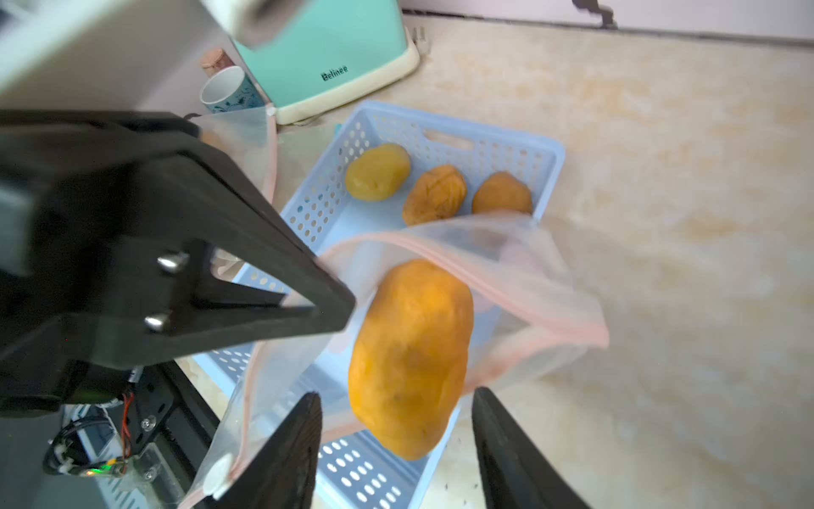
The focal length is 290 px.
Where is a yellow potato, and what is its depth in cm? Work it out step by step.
Position in the image: (377, 174)
Endpoints: (351, 194), (406, 152)
Size in pixels = √((406 − 351)² + (194 − 152)²) = 69 px
Real size ≈ 8.8 cm
Distance = focal length × real size ÷ size in pixels = 290 × 8.8 ÷ 69 = 37.0 cm
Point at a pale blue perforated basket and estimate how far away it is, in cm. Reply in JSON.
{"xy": [363, 478], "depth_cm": 22.2}
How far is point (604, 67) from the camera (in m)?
0.403
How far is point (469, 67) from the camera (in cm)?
47.3
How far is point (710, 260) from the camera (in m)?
0.274
